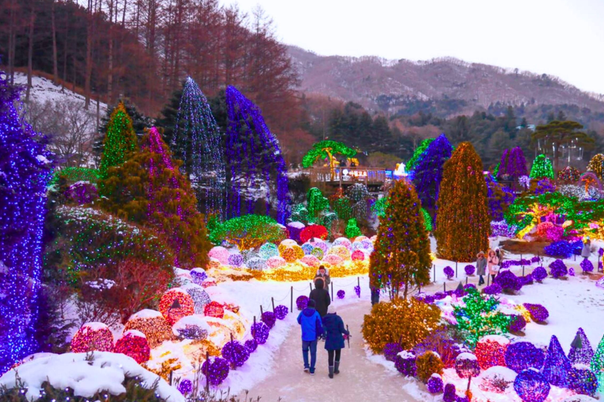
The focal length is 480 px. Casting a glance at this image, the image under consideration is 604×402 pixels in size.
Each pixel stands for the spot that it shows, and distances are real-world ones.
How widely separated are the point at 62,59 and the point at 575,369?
122ft

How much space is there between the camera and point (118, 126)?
53.6ft

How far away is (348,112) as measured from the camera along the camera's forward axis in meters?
64.7

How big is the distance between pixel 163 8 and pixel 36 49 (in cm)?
941

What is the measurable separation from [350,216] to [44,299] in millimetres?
21456

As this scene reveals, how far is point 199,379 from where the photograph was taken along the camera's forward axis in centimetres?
752

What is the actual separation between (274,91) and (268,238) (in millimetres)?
18651

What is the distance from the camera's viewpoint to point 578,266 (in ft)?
64.4

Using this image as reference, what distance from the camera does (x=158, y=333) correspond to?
841cm

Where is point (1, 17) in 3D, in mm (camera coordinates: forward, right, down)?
(27326, -17292, -10554)

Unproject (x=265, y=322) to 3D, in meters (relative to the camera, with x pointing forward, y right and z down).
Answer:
(10.68, -0.82, 2.69)

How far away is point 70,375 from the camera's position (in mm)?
3340

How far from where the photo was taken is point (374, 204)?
29.4m

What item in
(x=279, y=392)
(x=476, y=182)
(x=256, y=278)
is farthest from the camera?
(x=476, y=182)

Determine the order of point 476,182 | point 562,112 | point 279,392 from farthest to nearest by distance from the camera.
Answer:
1. point 562,112
2. point 476,182
3. point 279,392

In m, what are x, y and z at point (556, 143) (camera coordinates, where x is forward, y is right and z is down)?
(47.01, 24.73, -5.56)

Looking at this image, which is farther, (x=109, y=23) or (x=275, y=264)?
(x=109, y=23)

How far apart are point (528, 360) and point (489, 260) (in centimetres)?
902

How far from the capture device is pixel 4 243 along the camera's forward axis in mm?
6375

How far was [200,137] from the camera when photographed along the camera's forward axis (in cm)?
2258

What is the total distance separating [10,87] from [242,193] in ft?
64.1

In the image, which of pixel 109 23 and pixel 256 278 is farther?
pixel 109 23

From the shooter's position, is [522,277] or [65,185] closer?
[65,185]
